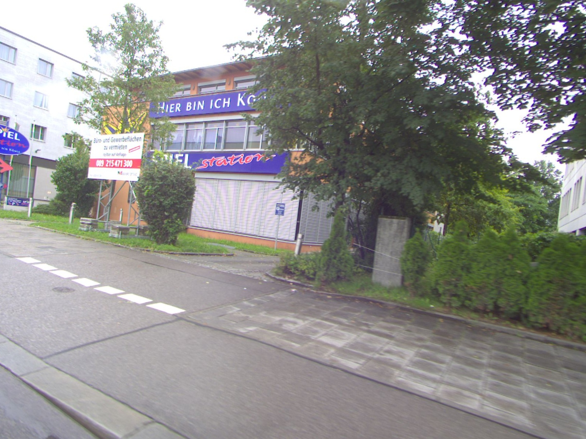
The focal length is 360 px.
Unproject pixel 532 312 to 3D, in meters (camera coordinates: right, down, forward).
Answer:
(3.48, 1.30, 5.36)

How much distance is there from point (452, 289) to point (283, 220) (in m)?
12.0

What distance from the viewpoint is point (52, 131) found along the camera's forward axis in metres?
36.3

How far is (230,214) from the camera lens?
19.2 meters

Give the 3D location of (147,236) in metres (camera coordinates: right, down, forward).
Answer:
(-4.97, 0.57, 12.16)

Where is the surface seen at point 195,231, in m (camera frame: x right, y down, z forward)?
(-5.52, 0.68, 20.24)

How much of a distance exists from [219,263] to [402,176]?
498cm

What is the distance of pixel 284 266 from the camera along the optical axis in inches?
320

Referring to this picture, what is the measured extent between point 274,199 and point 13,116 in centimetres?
3092

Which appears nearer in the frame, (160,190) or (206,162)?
(160,190)

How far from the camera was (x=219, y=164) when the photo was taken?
1950 centimetres

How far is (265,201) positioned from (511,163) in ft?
36.7

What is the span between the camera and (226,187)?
1941 centimetres

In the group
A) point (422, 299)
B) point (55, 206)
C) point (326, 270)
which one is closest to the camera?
point (422, 299)

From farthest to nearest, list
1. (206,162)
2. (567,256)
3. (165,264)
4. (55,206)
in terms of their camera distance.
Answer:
(55,206) > (206,162) > (165,264) > (567,256)

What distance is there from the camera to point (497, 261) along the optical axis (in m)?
5.59

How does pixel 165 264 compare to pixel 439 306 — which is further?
pixel 165 264

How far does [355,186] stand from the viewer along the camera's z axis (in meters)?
7.95

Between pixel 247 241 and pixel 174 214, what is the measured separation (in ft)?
24.9

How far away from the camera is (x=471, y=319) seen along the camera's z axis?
5622 millimetres

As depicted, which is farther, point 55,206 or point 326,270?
point 55,206

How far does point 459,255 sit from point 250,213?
44.5 feet

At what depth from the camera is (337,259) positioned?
7.07m
